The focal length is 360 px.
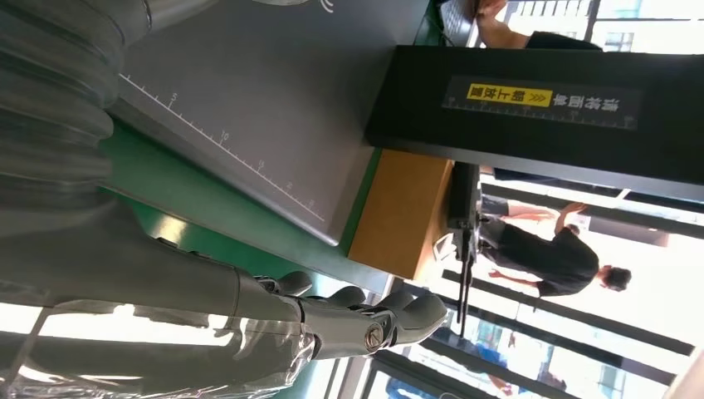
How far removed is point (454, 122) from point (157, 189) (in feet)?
1.084

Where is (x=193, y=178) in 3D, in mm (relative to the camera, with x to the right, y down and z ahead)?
(-130, -21, 292)

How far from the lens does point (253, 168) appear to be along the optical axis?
0.311 metres

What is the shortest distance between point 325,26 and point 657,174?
0.353 meters

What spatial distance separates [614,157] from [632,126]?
37 mm

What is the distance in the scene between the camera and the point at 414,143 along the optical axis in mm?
450

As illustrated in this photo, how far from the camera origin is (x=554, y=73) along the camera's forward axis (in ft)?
1.332

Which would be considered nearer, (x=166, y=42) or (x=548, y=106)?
(x=166, y=42)

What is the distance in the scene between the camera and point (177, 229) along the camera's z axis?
0.979ft

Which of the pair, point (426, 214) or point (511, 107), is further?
point (426, 214)

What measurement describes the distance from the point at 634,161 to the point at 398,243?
0.315 metres

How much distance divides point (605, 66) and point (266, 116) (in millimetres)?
369

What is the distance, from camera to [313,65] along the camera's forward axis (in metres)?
0.353

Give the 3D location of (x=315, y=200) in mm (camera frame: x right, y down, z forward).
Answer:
(-40, -4, 409)

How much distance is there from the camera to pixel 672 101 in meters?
0.352

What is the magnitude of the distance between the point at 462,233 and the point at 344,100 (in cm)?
29.9

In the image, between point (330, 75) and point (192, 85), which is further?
point (330, 75)

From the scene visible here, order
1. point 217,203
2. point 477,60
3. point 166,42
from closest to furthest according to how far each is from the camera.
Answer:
point 166,42, point 217,203, point 477,60

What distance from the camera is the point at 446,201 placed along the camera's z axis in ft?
1.945

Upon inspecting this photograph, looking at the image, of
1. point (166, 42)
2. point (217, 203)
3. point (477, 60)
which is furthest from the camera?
point (477, 60)

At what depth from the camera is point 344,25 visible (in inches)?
15.09

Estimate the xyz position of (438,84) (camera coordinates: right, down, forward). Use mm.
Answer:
(113, -154, 458)

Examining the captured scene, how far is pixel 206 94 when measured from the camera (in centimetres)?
25.4
